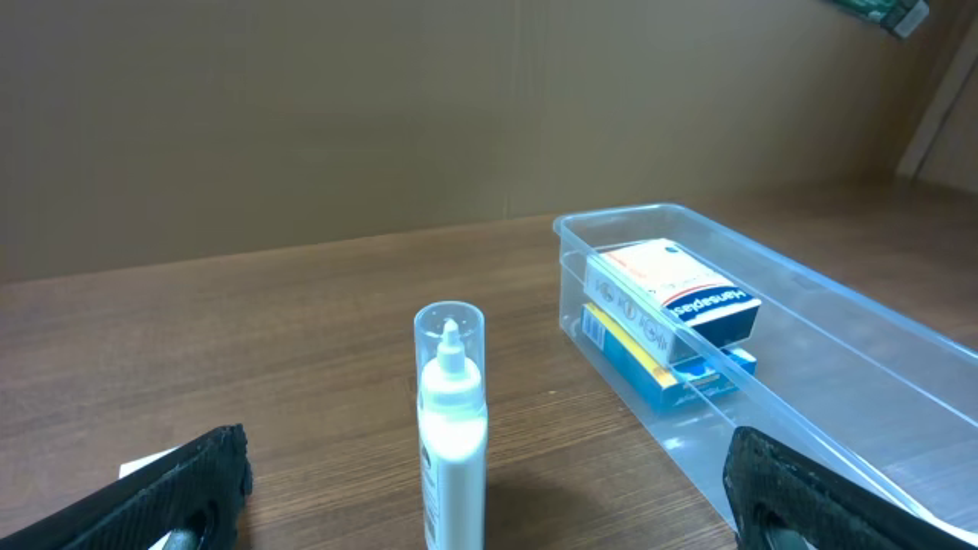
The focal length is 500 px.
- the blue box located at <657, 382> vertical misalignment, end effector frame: 125 mm down
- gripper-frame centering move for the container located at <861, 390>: 237 mm to the right, 131 mm down
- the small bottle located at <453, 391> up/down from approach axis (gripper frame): 49 mm down
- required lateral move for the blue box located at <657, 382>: Right
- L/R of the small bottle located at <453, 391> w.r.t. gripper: Left
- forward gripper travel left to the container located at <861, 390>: 179 mm
